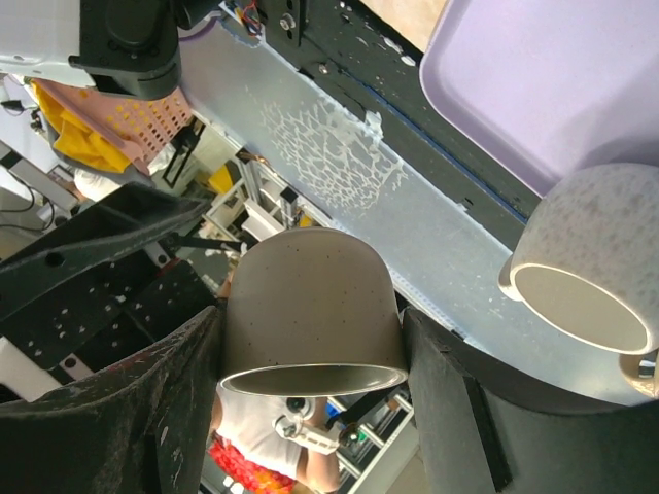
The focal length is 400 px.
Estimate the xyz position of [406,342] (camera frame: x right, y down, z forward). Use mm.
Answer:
(26, 31, 137)

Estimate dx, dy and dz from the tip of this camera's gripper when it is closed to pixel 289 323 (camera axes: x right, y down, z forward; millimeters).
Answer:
(-7, 0, -39)

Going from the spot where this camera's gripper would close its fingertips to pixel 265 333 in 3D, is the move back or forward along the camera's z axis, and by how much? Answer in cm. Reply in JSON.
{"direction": "back", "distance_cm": 3.8}

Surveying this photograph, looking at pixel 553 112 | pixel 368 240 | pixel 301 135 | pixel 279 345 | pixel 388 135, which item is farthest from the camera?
pixel 368 240

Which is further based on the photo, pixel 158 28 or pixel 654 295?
pixel 158 28

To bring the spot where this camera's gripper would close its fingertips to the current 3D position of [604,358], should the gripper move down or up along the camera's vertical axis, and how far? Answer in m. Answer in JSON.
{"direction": "down", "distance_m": 0.100}

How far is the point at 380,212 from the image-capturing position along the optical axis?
55.7 centimetres

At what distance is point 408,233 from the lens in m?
0.54

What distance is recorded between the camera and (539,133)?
10.26 inches

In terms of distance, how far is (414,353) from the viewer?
0.12 m

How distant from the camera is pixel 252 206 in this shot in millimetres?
1032

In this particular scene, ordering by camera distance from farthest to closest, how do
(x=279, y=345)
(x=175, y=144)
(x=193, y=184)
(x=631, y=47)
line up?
(x=193, y=184), (x=175, y=144), (x=631, y=47), (x=279, y=345)

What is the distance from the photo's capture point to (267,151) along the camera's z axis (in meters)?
0.69

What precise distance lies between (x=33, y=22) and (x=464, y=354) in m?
0.34

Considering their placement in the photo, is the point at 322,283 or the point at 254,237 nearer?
the point at 322,283

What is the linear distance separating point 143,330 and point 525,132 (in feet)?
0.93

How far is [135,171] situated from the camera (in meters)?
0.77

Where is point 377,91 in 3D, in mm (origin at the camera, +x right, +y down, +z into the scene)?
(41, -137, 345)

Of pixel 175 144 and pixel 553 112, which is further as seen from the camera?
pixel 175 144

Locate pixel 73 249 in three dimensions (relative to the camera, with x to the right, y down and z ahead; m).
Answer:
(-0.128, -0.001, 0.200)

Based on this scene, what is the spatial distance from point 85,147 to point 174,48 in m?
0.48

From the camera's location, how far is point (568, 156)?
0.848 feet

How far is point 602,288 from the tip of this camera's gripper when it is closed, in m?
0.14

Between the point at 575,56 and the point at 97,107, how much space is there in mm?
657

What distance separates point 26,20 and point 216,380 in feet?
0.98

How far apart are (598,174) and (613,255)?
0.05 metres

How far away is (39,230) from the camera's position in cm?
67.0
